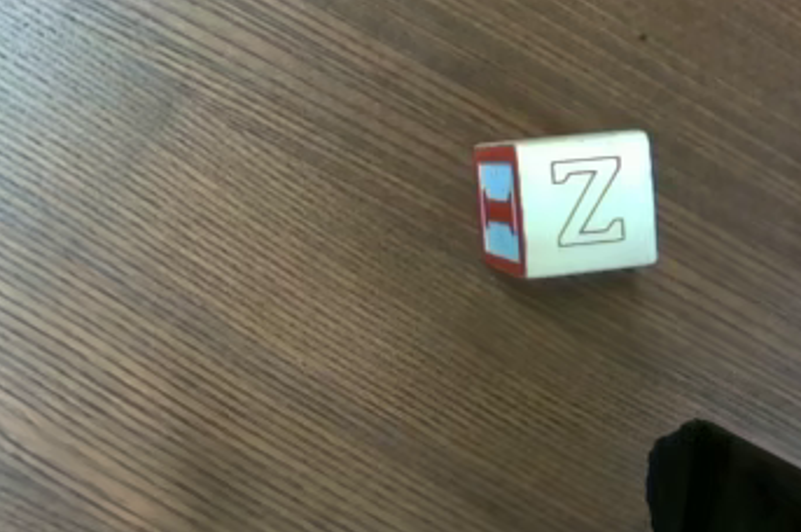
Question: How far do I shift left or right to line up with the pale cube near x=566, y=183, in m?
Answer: 0.056 m to the right

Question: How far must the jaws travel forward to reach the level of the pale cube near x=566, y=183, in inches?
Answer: 3.0 in

